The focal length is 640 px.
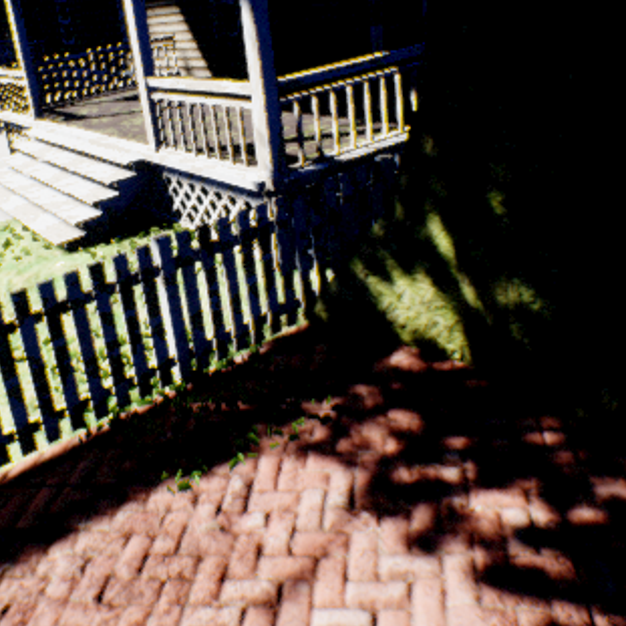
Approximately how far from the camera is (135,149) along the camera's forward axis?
28.0 ft

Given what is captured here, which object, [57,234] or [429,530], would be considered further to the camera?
[57,234]

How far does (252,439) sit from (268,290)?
142 cm

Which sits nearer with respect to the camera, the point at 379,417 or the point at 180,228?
the point at 379,417

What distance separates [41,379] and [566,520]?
3.34 metres

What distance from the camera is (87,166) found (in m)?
9.17

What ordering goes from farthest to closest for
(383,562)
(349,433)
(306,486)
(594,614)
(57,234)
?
(57,234) > (349,433) > (306,486) > (383,562) > (594,614)

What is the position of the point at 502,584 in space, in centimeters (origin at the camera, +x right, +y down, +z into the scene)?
(89, 131, 383)

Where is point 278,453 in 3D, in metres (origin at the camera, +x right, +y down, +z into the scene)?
(-0.27, 0.92, 4.69)

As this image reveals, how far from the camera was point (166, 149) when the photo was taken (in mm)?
8167

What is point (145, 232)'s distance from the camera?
8594 mm

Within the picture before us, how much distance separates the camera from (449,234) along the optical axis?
506cm

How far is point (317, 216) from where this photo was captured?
229 inches

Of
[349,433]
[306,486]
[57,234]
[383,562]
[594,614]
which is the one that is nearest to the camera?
[594,614]

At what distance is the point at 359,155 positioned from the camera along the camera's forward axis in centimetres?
721

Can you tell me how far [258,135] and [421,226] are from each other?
2.20 m

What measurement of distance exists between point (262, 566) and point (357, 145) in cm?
487

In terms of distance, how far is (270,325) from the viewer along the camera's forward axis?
5.86 m

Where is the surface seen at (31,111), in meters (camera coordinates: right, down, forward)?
(-5.60, -3.98, 11.67)

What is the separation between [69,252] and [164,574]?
541cm

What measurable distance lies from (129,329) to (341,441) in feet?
5.61

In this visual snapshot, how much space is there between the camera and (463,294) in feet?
17.1

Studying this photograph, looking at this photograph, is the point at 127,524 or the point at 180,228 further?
the point at 180,228
